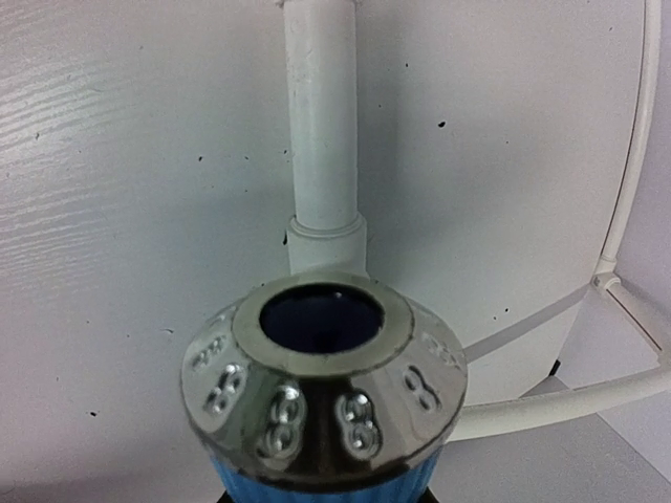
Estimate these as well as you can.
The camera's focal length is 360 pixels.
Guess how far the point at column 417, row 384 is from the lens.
I'd estimate 80 mm.
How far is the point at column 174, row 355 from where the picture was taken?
169 mm or so.
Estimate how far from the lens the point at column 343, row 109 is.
Somewhere near 123 mm.
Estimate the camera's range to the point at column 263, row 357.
81 mm from the camera.
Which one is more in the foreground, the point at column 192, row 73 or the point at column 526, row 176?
The point at column 192, row 73 is nearer the lens.
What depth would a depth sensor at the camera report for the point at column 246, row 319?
Approximately 94 mm.
